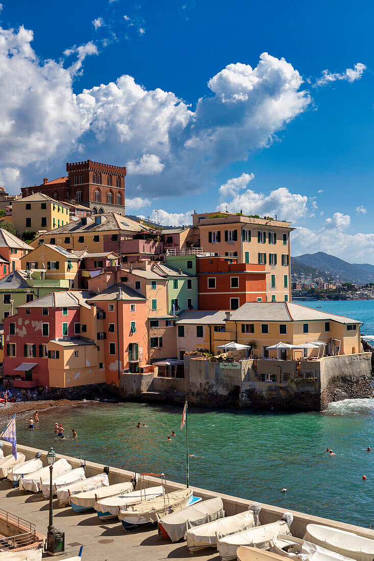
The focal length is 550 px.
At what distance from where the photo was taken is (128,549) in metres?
23.0

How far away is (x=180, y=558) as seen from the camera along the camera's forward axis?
22.0 meters

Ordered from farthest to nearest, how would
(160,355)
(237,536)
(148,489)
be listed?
(160,355)
(148,489)
(237,536)

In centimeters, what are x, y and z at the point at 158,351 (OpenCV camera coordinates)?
(-363, 905, 7019)

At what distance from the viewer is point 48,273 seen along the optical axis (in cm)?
7769

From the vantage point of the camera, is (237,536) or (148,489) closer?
(237,536)

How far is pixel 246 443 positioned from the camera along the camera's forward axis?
46.4 m

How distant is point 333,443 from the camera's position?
45531 mm

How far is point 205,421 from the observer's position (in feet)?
179

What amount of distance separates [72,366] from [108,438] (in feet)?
57.7

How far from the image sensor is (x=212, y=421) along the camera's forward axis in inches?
2138

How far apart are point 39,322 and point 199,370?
67.2ft

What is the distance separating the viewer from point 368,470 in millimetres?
39000

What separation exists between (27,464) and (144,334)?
36716 millimetres

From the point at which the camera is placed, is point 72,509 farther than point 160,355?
No

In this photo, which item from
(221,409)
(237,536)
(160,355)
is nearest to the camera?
(237,536)

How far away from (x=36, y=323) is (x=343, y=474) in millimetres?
41401

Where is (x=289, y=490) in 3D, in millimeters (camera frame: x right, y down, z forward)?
(6595, 13568, 35656)

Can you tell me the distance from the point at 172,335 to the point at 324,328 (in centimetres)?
1926

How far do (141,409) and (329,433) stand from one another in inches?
846

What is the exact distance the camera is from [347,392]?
61.2 metres

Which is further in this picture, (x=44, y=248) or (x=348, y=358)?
(x=44, y=248)

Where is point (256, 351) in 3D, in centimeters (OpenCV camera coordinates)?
(796, 817, 6331)
